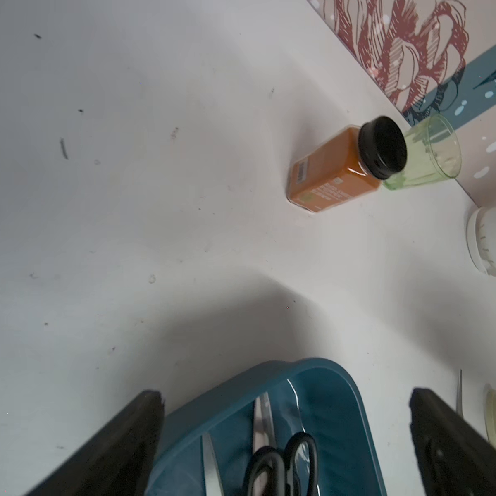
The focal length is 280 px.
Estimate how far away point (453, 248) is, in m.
0.46
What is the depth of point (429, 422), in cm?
8.4
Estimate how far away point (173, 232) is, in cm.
21.5
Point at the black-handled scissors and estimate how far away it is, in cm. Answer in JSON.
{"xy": [268, 459], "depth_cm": 20.1}
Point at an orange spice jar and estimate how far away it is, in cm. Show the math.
Pixel: (346, 169)
Edge pixels: (295, 204), (401, 131)
Size in pixels = √((401 − 295)² + (204 − 131)²) = 129 px
True size ≈ 10.9 cm
Depth = focal length × true size / size in pixels = 280 × 10.9 / 129 = 23.7 cm
